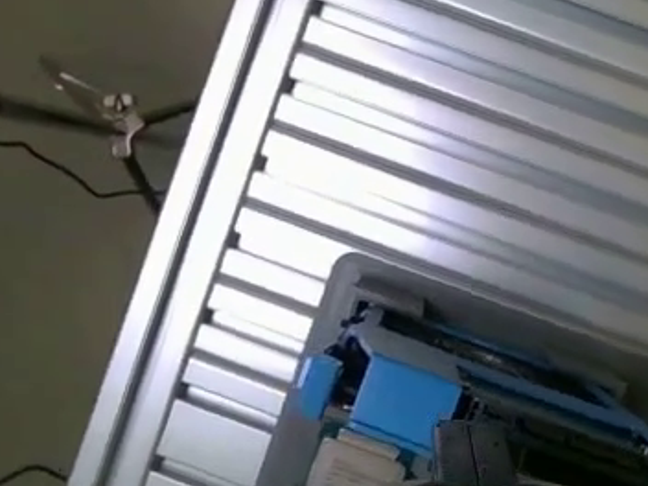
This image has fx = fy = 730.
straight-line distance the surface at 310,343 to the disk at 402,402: 16.4 cm
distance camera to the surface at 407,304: 31.3 cm
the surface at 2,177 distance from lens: 134.7 cm
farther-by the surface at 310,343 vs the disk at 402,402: 16.2 cm
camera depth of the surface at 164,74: 127.4 cm
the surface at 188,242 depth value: 37.2 cm
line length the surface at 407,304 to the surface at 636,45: 16.6 cm
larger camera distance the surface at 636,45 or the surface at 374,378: The surface at 636,45
